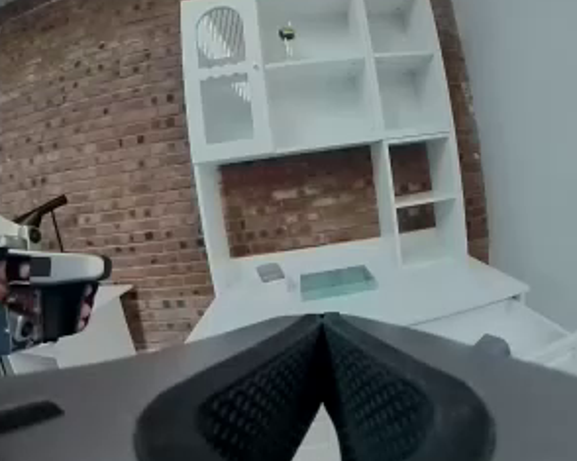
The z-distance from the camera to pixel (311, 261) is 1.26 m.
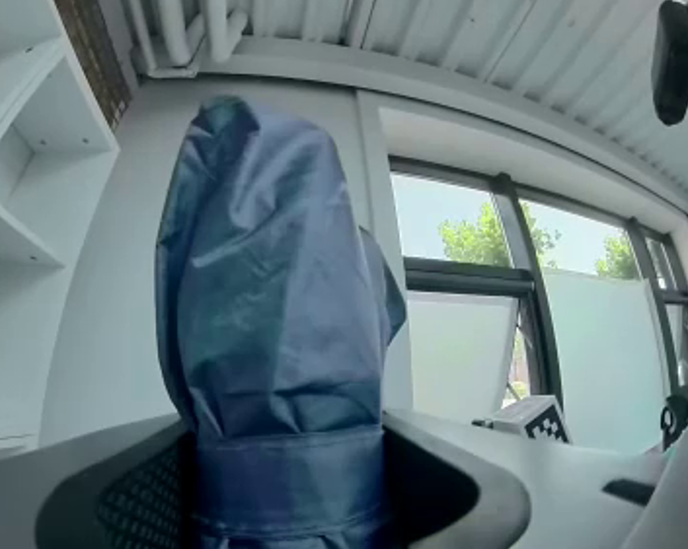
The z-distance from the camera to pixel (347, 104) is 1.28 m.
